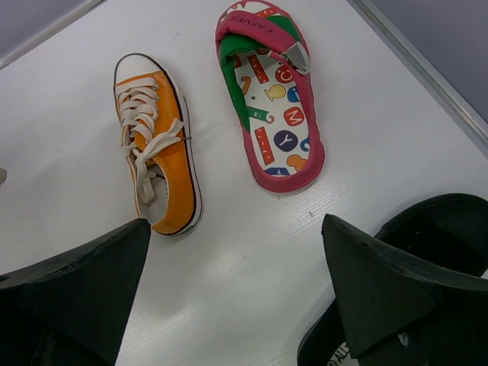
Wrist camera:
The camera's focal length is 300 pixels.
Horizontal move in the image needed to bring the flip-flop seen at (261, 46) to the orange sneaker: left.
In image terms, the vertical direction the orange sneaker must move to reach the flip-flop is up.
